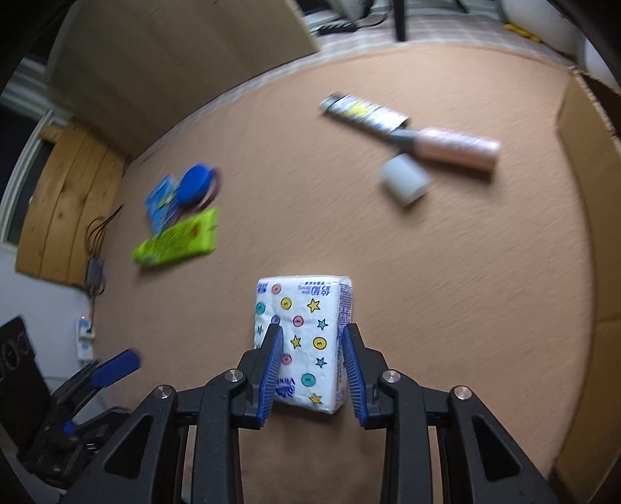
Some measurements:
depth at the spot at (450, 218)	0.12 metres
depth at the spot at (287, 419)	0.14 metres
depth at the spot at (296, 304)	0.13 metres
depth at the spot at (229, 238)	0.20 metres
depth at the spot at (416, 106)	0.15 metres
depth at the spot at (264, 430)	0.15 metres
